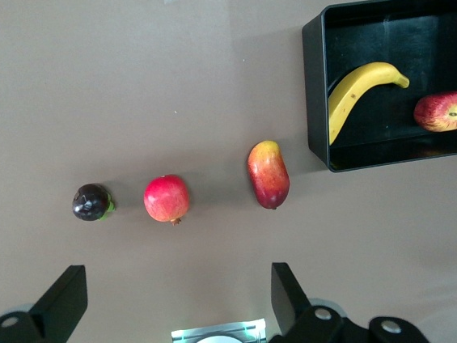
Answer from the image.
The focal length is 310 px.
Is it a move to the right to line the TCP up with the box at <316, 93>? Yes
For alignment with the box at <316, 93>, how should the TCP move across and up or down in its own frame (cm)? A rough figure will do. Right by 19 cm, up by 13 cm
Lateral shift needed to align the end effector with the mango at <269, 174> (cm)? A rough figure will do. Right by 12 cm
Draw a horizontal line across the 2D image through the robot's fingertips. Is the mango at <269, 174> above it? Yes
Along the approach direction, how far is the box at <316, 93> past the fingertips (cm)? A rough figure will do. 33 cm
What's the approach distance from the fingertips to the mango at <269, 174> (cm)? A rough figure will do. 36 cm
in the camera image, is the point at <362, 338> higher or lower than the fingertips Lower
